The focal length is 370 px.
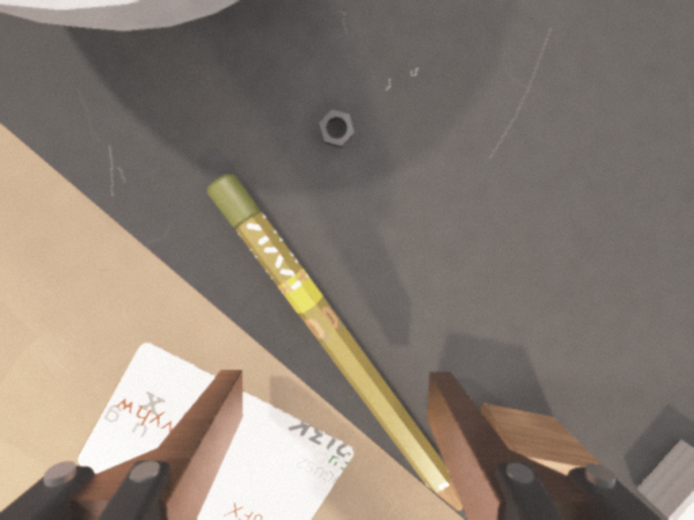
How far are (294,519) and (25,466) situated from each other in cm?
10.0

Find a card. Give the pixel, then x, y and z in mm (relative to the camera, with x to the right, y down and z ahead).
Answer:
[260,455], at (-32, 72, 135)

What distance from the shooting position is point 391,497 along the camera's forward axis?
0.142 m

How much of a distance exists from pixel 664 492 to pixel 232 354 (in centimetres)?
16.7

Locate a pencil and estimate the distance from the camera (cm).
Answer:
(331, 333), 11.9 cm

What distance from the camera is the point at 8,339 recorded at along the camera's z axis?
124mm

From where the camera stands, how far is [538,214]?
125 millimetres

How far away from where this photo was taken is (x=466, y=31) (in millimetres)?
114

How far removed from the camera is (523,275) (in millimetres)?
128

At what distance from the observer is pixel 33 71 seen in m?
0.110

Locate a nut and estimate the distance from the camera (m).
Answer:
(340, 118), 0.113 m

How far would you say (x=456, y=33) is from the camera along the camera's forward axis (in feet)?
0.375

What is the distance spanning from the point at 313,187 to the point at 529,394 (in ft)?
0.359

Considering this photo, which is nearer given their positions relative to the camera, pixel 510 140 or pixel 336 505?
pixel 510 140

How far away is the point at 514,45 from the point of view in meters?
0.116

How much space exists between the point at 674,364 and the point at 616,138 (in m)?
0.088

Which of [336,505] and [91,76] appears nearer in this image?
[91,76]

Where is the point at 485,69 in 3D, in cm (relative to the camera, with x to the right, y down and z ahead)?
(4.4, -6.1, 11.6)

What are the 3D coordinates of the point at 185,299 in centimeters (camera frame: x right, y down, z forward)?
(-5.5, 1.4, 12.5)
